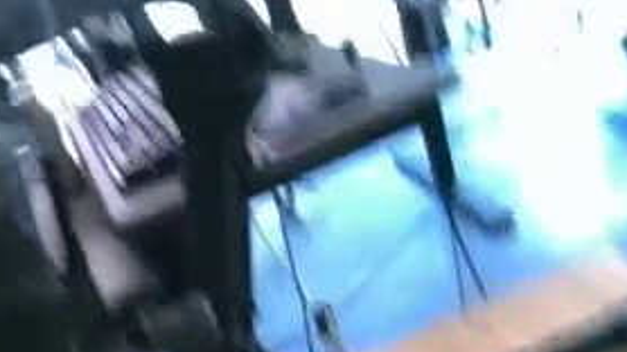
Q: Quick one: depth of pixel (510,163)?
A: approximately 3013 millimeters
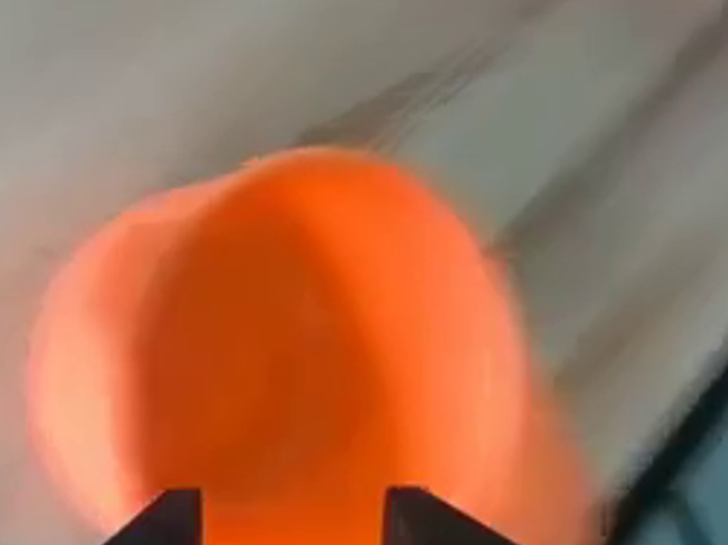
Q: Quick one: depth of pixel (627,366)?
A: approximately 305 millimeters
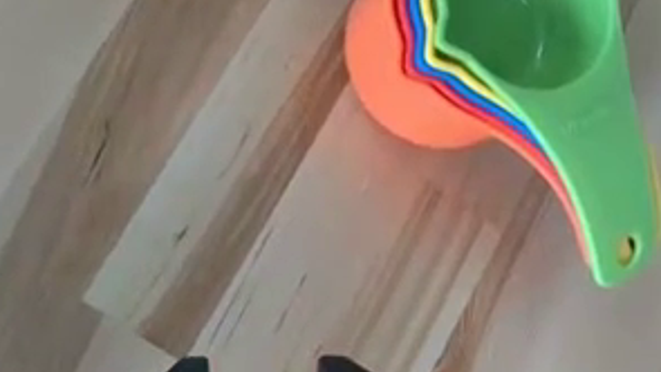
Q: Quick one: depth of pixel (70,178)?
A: approximately 256 millimeters
